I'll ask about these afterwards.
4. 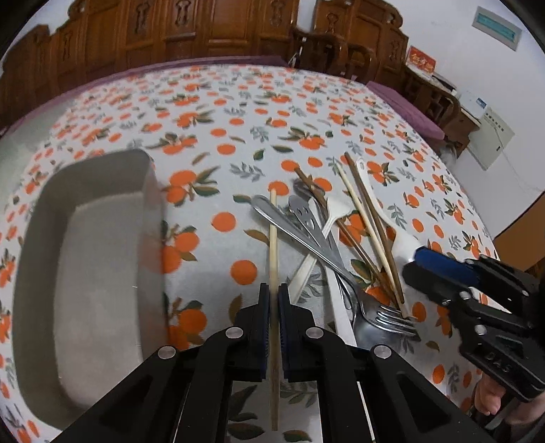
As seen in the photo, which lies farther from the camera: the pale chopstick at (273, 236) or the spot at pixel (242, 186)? The spot at pixel (242, 186).
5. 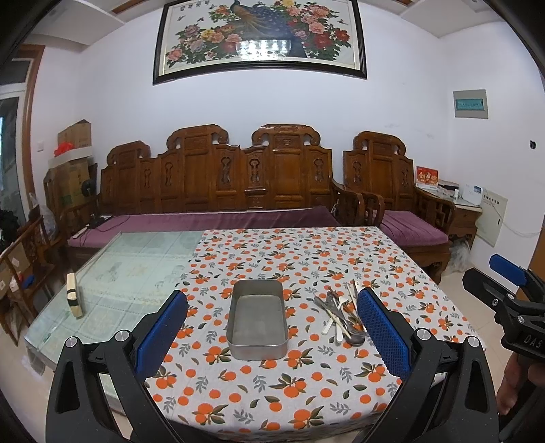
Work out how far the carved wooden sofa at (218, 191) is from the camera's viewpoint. Around 1.543 m.
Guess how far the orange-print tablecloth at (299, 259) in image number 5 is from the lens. Around 0.721 m.
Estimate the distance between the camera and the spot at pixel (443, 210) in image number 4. Around 0.266 m.
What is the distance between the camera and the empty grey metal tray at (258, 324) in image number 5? Around 0.457 m.
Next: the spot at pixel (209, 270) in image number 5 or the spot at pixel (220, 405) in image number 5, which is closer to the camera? The spot at pixel (220, 405) in image number 5.
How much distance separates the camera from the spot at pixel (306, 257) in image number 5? Around 0.731 m.
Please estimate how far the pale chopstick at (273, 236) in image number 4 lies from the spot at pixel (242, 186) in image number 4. Around 0.071 m.
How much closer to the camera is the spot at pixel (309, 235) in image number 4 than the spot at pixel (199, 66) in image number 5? 1.047 m.
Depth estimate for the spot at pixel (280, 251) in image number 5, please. Around 0.777 m.
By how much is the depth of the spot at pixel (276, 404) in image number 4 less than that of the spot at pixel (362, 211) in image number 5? 0.919 m.
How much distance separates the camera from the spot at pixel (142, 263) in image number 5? Around 0.691 m.
